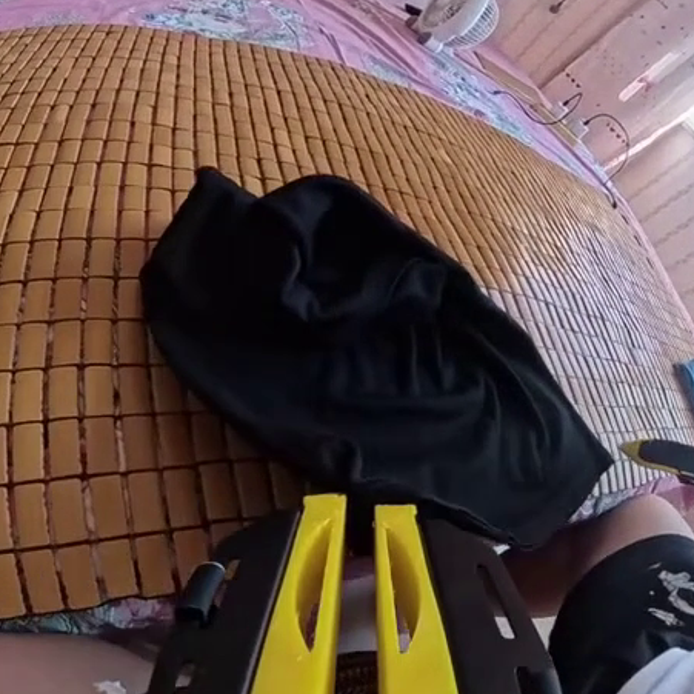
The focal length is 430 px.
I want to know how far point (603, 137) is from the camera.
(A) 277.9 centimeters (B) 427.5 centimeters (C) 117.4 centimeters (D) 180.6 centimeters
(D) 180.6 centimeters
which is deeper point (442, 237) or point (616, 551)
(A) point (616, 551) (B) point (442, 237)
(B) point (442, 237)
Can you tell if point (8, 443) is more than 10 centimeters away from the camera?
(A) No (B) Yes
(B) Yes
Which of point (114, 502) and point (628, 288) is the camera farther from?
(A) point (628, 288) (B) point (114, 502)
(A) point (628, 288)
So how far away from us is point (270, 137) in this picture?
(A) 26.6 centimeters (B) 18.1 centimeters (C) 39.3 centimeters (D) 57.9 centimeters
(D) 57.9 centimeters
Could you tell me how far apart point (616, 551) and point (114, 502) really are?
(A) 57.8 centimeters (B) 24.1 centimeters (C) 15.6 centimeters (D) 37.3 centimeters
(A) 57.8 centimeters
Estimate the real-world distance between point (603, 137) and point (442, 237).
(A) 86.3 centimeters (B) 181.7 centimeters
(B) 181.7 centimeters
